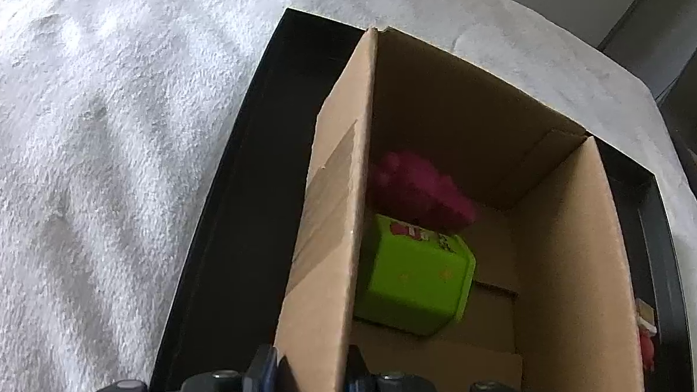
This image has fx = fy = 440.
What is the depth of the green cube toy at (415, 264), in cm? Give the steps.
Physical size ≈ 4.9 cm
Edges: (398, 329), (425, 229)
Apparent size = √((425 - 398)² + (329 - 229)²) = 104 px
Depth = focal length × physical size / apparent size = 440 × 4.9 / 104 = 20.7 cm
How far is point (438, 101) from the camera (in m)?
0.22
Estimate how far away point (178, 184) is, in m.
0.23
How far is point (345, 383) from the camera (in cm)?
11.0
